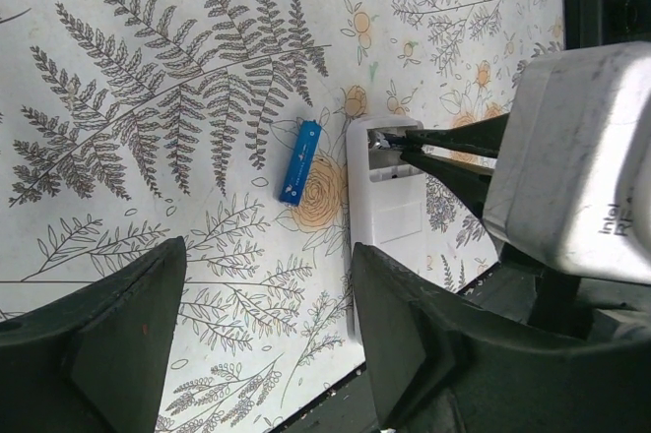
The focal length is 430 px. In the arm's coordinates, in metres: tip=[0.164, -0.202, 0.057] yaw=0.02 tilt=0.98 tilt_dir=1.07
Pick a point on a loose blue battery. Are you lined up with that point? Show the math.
Loose blue battery: pixel (300, 161)
Spot straight below the gripper: (205, 237)
Offset right in the image ≈ 0.046 m
Offset up in the image ≈ 0.035 m
Image right, in the arm's axes = (cos(yaw), sin(yaw)) = (cos(0.02), sin(0.02)) = (1.000, 0.020)
Image up, in the arm's axes = (-sin(yaw), cos(yaw)) = (-0.020, 1.000)
Move = offset right * image right + offset up * image up = 0.046 * (1.000, 0.020) + 0.035 * (-0.020, 1.000) = (0.045, 0.036) m
Target = tip + move = (0.164, -0.202) + (0.045, 0.036) = (0.209, -0.166) m
Distance to move = sqrt(0.045^2 + 0.036^2) = 0.058 m
Lined up (within 0.02 m)? 0.058 >= 0.02, so no
